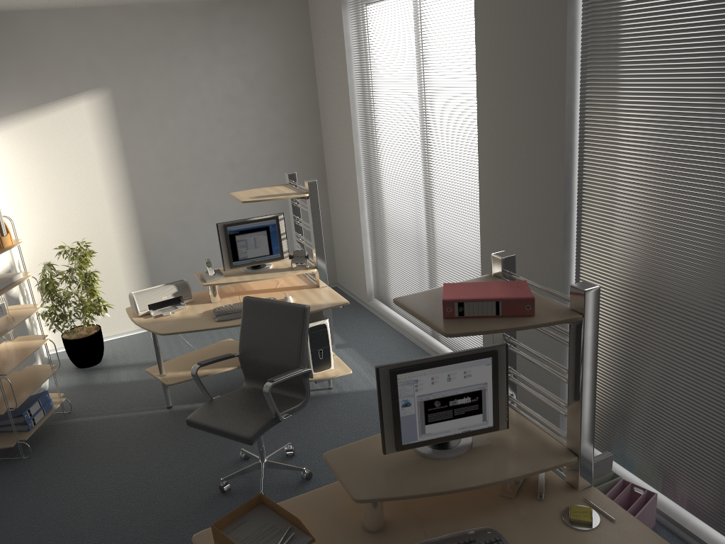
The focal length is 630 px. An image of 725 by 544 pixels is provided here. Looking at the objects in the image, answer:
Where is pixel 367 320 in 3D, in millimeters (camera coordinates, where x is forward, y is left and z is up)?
(6033, -51, -466)

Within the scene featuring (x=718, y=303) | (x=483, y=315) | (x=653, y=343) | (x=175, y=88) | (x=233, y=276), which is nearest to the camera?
(x=483, y=315)

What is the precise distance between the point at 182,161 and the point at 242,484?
3349 mm

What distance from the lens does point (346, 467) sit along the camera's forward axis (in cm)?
244

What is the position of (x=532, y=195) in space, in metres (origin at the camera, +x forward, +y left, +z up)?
(3.64, -0.99, 0.44)

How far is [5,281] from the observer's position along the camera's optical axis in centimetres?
424

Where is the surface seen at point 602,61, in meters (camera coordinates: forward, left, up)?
(3.05, -1.17, 1.02)

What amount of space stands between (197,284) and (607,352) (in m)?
4.21

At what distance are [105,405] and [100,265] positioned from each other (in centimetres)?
158

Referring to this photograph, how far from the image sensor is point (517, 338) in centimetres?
408

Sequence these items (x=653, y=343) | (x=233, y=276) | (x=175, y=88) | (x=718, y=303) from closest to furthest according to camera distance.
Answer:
1. (x=718, y=303)
2. (x=653, y=343)
3. (x=233, y=276)
4. (x=175, y=88)

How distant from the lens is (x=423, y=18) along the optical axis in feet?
14.5

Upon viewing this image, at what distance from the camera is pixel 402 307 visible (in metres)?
2.41

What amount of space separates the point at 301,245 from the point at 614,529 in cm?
349

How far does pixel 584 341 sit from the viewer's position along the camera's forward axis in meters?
2.23

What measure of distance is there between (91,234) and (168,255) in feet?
2.38

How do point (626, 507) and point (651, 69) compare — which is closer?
point (651, 69)

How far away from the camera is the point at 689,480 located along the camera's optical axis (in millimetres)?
3114

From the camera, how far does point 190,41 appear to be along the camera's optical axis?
5.75 m

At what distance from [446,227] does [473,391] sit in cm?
247

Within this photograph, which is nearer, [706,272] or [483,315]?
[483,315]

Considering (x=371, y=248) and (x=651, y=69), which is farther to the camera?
(x=371, y=248)

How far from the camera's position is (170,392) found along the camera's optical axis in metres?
5.00
